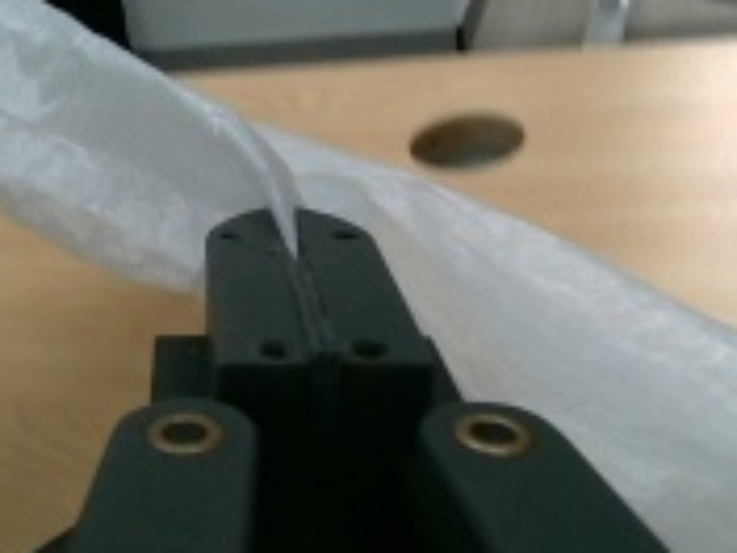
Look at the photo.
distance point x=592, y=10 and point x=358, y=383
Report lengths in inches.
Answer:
The distance is about 75.7 in.
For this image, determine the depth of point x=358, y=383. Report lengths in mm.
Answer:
It's about 80 mm away.
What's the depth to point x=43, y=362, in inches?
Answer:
About 13.0 in.
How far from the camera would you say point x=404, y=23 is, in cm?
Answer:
It's about 184.3 cm away.
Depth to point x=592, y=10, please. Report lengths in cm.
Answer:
Roughly 187.6 cm.
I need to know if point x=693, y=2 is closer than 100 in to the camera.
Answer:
Yes
